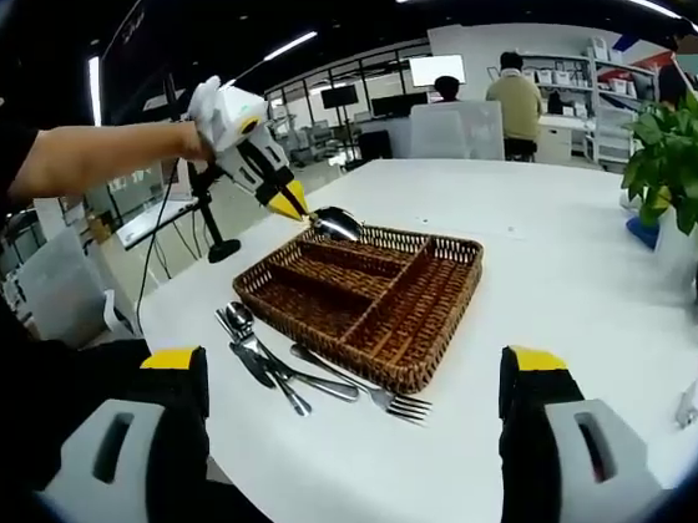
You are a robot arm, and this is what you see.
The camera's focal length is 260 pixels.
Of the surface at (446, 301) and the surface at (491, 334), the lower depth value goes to the surface at (491, 334).
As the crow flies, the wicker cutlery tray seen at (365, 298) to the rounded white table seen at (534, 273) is 280 millimeters.
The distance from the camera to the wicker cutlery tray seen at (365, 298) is 356 millimeters.
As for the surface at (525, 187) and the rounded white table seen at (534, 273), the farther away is the surface at (525, 187).
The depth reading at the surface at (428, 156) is 1132 millimeters.
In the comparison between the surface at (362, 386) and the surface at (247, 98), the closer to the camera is the surface at (247, 98).
